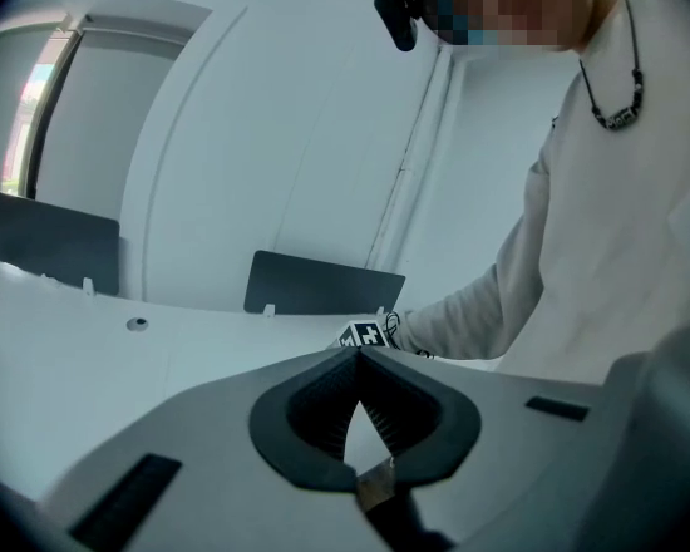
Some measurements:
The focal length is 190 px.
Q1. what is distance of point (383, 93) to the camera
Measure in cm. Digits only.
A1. 68.3

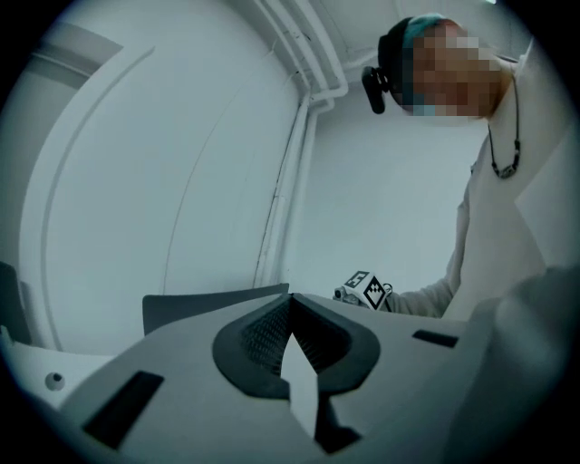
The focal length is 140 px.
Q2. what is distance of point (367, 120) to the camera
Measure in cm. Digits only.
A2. 100.3

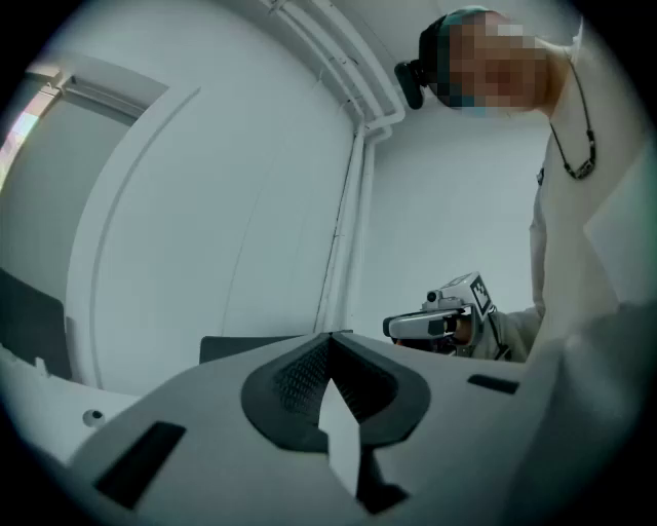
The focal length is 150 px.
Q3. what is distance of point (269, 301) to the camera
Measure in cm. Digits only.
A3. 64.3

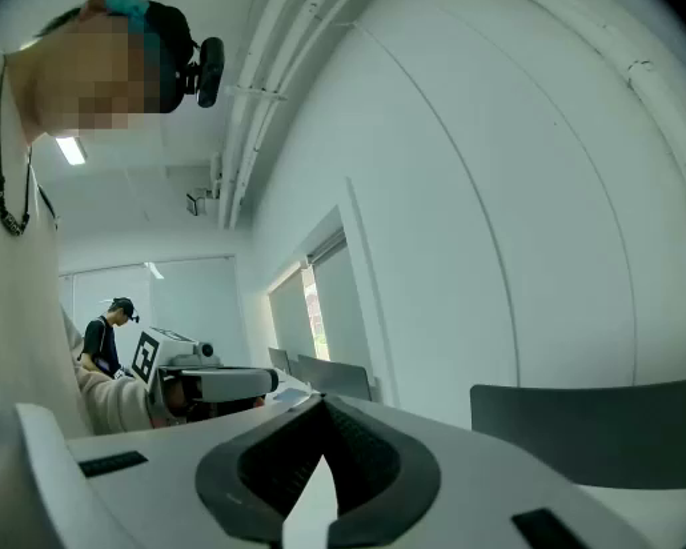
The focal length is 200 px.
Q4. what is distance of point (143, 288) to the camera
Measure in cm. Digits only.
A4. 165.0

